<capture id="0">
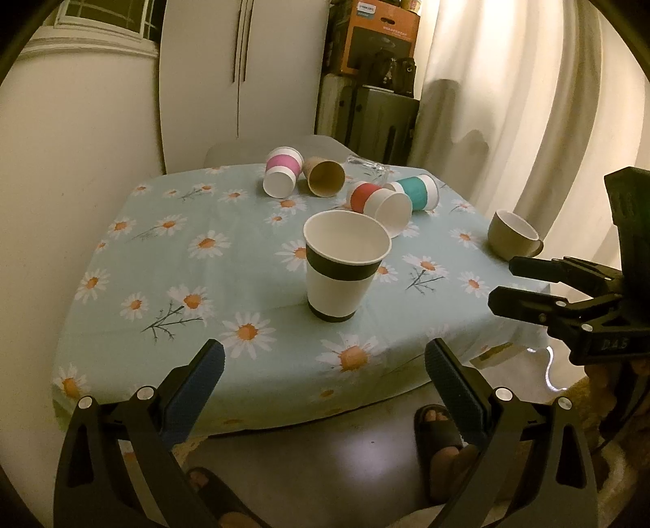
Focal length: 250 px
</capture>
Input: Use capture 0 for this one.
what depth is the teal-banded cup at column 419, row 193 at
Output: I'd estimate 16.0 inches.
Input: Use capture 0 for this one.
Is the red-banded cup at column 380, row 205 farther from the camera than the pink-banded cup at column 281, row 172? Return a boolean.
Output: false
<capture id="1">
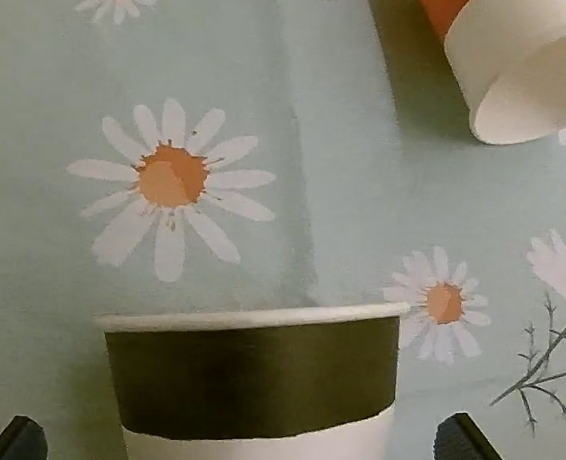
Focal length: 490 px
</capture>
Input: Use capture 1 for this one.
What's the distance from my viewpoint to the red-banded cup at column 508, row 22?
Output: It's about 5.4 inches away.
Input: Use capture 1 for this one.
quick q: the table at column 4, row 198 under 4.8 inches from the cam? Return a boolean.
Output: false
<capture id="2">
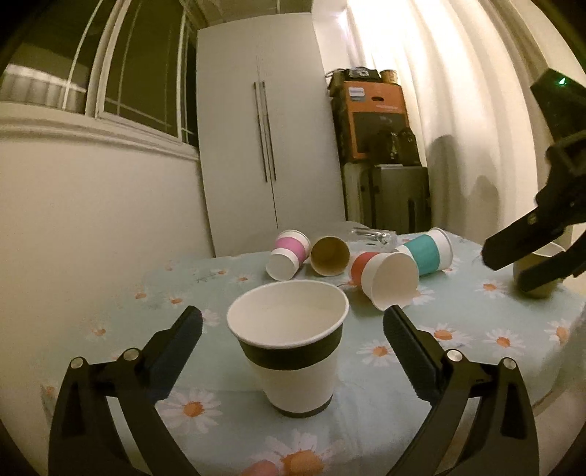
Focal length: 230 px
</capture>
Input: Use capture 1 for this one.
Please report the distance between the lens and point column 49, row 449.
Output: Looks like 5.2 inches.
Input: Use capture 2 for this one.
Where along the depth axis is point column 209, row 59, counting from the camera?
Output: Close to 49.8 inches.
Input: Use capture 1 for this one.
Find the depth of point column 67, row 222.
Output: About 6.0 inches.
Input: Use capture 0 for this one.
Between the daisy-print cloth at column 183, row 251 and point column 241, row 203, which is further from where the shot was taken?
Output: It's point column 241, row 203.
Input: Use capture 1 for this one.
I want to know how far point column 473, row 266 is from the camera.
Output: 6.8 inches or so.
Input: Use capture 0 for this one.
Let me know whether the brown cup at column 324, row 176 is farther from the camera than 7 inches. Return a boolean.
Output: true
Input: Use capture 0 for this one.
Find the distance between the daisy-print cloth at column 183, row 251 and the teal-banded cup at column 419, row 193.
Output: Close to 15.2 inches.
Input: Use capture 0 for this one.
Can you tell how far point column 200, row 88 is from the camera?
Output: About 40.4 inches from the camera.
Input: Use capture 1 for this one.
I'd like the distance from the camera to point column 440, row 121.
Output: I'd estimate 7.3 inches.
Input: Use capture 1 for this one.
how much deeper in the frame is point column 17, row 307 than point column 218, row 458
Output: It's 2.3 inches farther away.
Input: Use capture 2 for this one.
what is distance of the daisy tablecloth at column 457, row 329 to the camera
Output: 7.4 inches or so.
